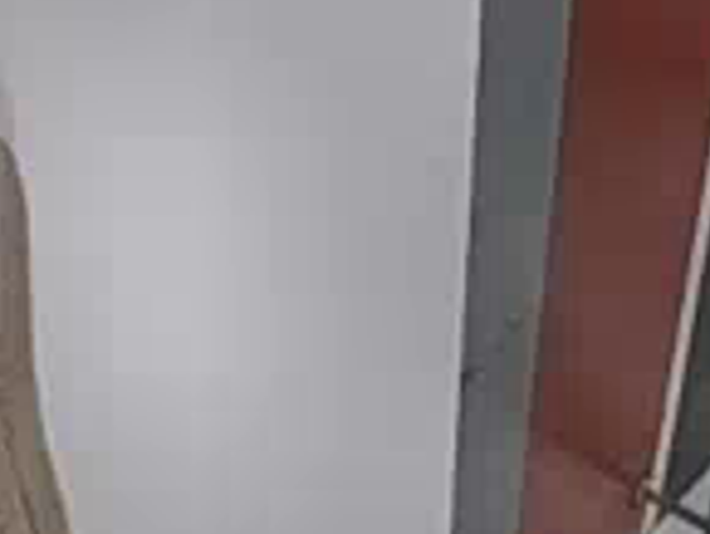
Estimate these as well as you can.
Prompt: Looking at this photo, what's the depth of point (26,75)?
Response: 290 millimetres

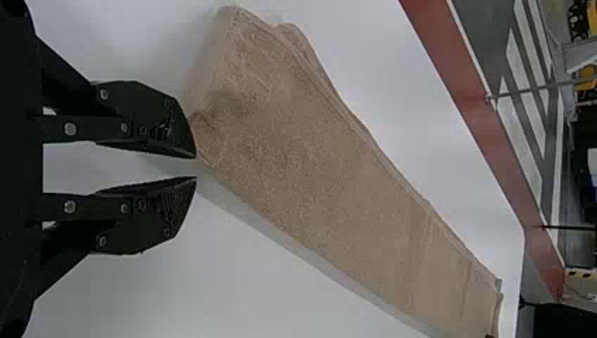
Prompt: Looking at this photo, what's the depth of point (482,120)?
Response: 3085 millimetres

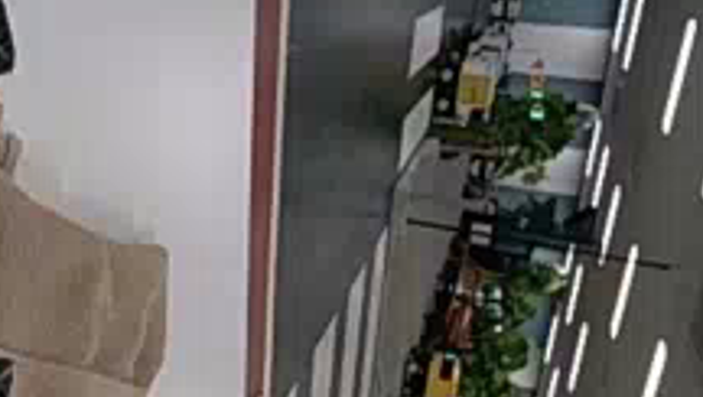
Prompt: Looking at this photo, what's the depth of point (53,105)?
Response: 375 millimetres

